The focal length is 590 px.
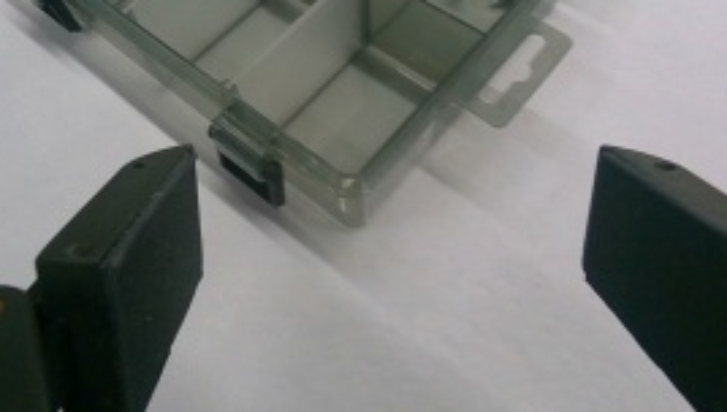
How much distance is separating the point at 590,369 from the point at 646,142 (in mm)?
82

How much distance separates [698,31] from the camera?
0.22 meters

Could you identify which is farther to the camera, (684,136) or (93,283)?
(684,136)

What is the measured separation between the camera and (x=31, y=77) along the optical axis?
0.734ft

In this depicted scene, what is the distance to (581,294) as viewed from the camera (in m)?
0.18

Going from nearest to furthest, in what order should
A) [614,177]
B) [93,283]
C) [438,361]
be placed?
[93,283] < [614,177] < [438,361]

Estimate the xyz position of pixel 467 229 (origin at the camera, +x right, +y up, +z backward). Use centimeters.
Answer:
(3.4, -0.7, -19.4)

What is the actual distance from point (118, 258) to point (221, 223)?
0.13 m

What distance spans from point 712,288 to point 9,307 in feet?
0.28

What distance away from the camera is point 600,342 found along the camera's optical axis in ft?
0.59

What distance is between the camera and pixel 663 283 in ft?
0.28

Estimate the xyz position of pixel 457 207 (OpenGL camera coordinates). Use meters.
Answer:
(0.031, 0.000, -0.197)

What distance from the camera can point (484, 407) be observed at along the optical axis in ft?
0.57

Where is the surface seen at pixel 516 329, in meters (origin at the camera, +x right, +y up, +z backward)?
(0.045, -0.036, -0.181)

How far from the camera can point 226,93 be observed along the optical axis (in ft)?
0.56

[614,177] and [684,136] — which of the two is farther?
[684,136]

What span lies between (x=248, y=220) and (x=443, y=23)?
90mm

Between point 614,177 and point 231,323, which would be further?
point 231,323

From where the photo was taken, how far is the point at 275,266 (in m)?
0.19

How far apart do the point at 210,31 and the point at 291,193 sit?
0.241 ft

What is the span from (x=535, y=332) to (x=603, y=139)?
0.240 ft

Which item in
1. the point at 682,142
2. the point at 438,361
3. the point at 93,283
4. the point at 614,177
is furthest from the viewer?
the point at 682,142

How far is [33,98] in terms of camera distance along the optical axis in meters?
0.22
